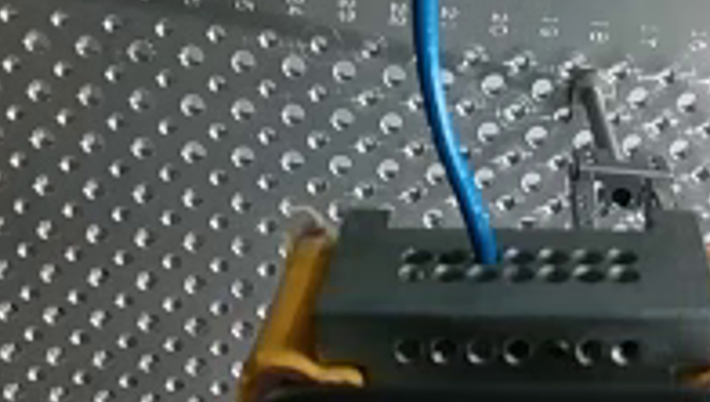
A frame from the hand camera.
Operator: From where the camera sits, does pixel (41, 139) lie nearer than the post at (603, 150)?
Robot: nope
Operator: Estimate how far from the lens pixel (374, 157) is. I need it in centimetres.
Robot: Around 45.2 centimetres.
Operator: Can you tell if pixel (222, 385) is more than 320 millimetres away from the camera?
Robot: yep
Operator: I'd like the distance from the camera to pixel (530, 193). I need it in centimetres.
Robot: 45.0 centimetres.
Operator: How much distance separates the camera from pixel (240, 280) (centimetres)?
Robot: Around 48.0 centimetres.
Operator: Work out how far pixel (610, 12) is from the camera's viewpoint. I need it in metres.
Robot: Pixel (610, 12) sits about 0.419 metres away.
